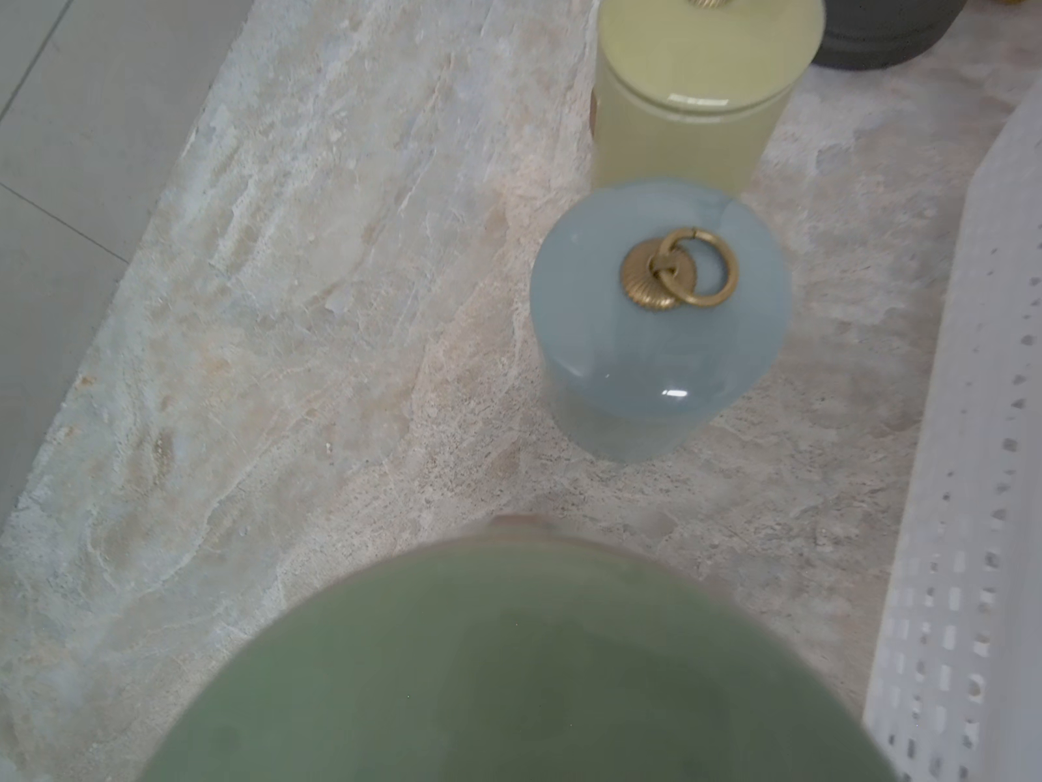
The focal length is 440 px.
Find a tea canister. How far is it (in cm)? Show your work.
Location: (661, 275)
Edge pixels: (538, 341), (790, 290)
Apparent size = sqrt((790 - 538)**2 + (341 - 290)**2) = 257 px
Real size ~ 7.4 cm
Distance from the camera = focal length * real size / apparent size = 440 * 7.4 / 257 = 12.7 cm
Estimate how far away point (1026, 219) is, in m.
0.16
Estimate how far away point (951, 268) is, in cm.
20.3
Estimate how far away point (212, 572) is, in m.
0.21
